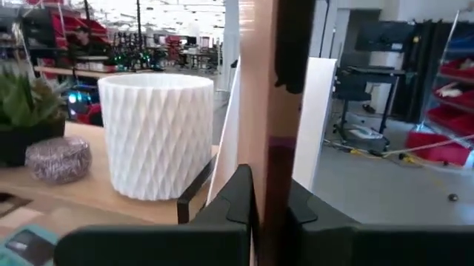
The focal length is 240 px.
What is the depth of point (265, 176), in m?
0.064
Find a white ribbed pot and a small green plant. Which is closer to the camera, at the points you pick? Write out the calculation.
White ribbed pot: pixel (157, 104), depth ≈ 20.2 cm
Small green plant: pixel (30, 103), depth ≈ 28.6 cm
Compare the depths: 20.2 < 28.6
Answer: white ribbed pot
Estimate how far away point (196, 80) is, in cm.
28.4
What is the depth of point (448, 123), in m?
3.009
